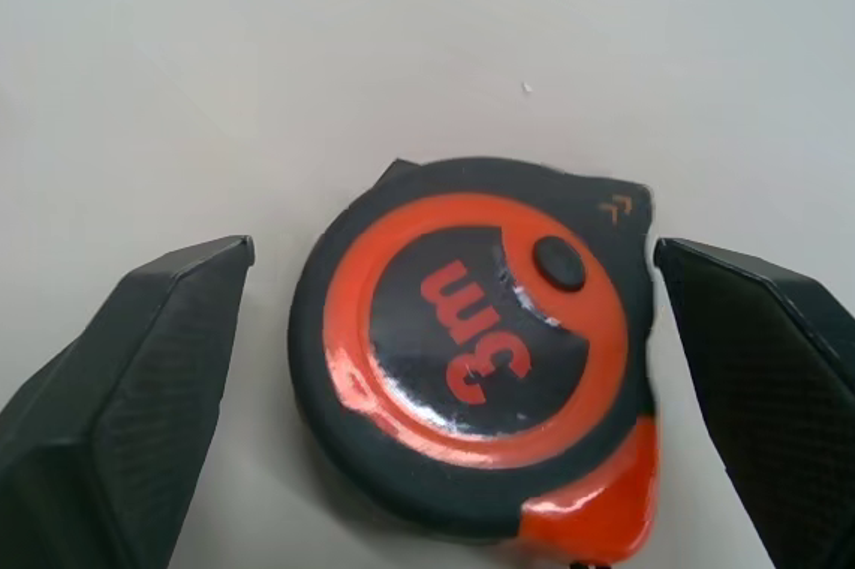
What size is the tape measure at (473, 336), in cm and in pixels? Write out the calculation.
Real size ≈ 5.5 cm
Opposite edges: (473, 159), (473, 538)
Size in the image = 538 − 159 = 379 px
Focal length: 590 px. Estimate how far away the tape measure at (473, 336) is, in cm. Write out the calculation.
Depth = focal length × real size / size in the image = 590 × 5.5 / 379 = 8.6 cm
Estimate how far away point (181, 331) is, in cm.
7.0
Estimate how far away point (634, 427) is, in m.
0.08
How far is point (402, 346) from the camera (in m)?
0.08
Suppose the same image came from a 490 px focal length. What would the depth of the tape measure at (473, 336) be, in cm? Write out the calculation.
Depth = focal length × real size / size in the image = 490 × 5.5 / 379 = 7.1 cm
